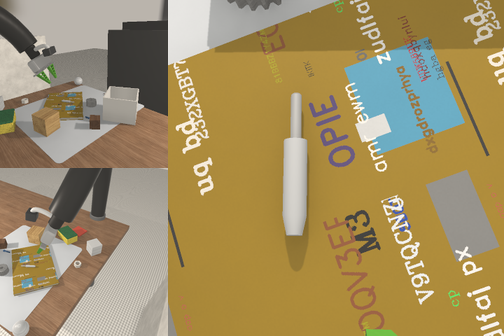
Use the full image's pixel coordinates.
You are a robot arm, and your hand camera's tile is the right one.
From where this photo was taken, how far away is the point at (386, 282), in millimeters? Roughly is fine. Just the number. 186
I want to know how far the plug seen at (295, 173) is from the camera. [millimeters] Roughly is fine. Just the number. 188
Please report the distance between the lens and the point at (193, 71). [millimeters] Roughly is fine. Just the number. 208
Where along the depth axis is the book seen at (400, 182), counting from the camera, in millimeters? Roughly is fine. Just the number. 192
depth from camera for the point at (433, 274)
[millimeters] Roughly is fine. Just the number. 185
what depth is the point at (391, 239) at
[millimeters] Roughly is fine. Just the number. 189
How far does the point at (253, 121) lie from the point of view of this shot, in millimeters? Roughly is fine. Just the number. 202
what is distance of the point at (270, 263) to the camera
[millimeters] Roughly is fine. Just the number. 191
